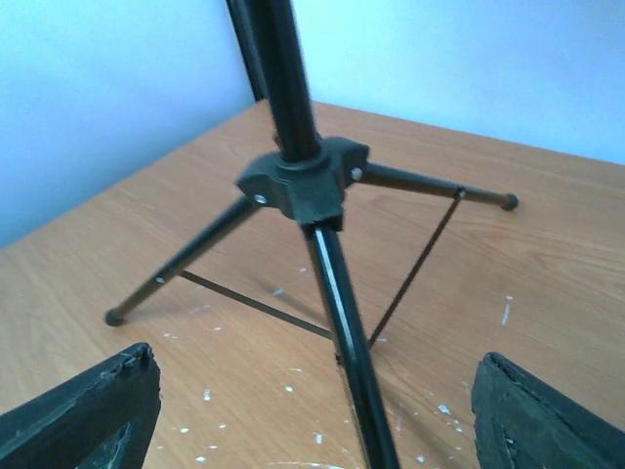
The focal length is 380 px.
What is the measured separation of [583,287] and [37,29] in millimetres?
786

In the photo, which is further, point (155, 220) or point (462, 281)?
point (155, 220)

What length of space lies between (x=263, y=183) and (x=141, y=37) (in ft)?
2.126

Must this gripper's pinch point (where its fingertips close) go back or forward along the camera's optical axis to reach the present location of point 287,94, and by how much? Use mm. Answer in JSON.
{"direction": "forward", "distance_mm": 63}

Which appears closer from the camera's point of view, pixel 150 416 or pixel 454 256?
pixel 150 416

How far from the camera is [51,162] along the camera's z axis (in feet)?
2.117

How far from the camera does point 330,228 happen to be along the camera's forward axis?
167 millimetres

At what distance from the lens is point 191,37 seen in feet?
2.420

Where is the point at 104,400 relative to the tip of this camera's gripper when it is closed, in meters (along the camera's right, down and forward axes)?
(-0.043, 0.001, -0.020)

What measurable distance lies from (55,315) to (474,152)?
56.6 centimetres

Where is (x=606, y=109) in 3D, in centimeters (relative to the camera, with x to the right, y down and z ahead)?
(33.7, -14.0, 43.2)

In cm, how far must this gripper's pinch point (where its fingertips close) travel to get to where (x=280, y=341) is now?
27.1

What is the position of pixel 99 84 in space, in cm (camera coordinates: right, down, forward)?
(-36.9, -25.7, 65.5)

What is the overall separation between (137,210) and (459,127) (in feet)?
1.649

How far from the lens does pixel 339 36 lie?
635mm

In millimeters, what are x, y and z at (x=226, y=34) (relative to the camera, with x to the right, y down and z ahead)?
(-178, -410, 785)

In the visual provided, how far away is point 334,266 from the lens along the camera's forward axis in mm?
164

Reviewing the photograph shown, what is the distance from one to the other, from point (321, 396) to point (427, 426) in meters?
0.083

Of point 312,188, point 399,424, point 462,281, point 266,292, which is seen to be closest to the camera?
point 312,188

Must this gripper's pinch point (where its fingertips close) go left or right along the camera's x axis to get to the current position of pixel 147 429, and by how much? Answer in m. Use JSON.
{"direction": "left", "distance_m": 0.042}

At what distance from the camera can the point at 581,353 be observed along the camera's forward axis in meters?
0.296

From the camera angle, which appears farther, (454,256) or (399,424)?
(454,256)

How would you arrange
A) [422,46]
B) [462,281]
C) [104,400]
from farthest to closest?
1. [422,46]
2. [462,281]
3. [104,400]

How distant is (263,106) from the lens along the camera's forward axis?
788 millimetres

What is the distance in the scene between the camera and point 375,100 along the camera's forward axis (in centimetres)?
65.8

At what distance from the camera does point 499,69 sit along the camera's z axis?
488 millimetres

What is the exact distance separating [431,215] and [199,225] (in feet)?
0.983
